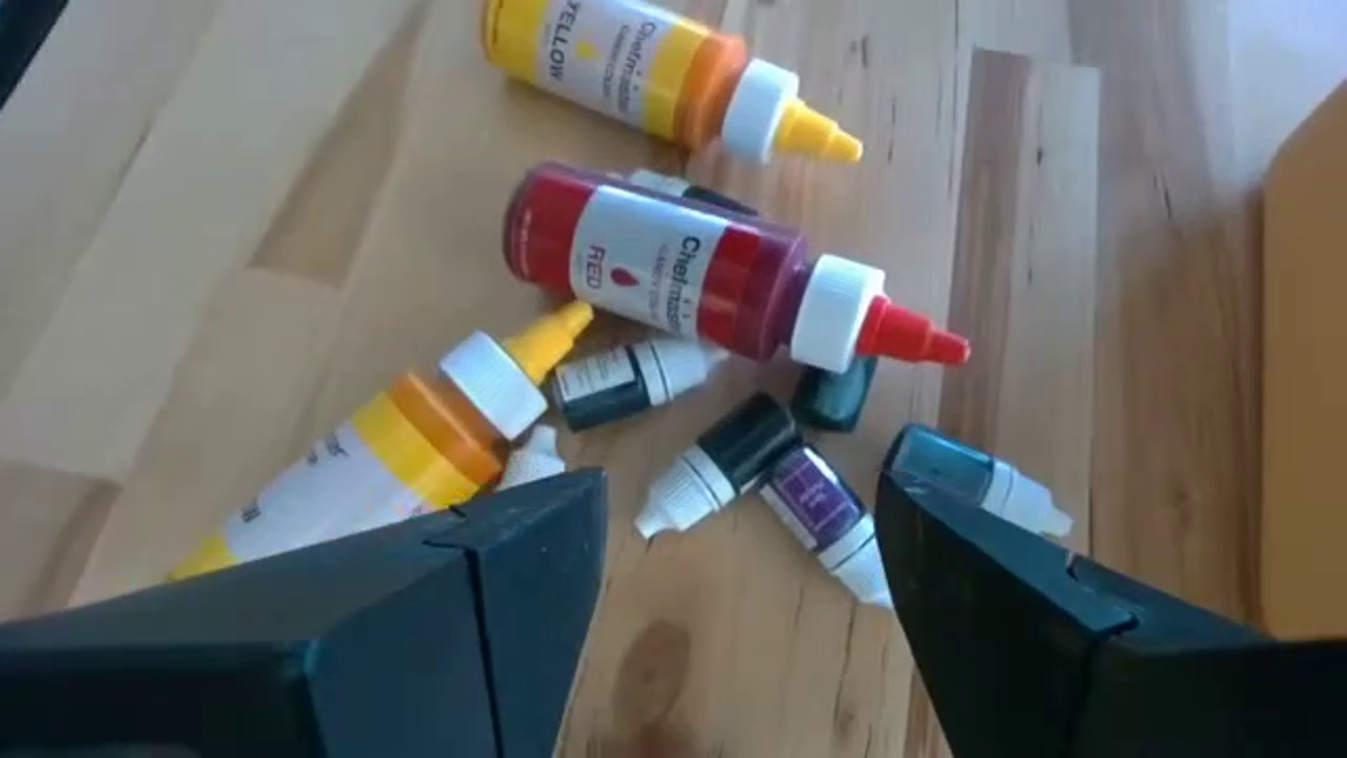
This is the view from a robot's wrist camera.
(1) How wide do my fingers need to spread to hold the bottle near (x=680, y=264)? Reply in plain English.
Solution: 0.031 m wide.
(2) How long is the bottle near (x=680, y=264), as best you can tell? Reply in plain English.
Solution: It's about 0.120 m long.
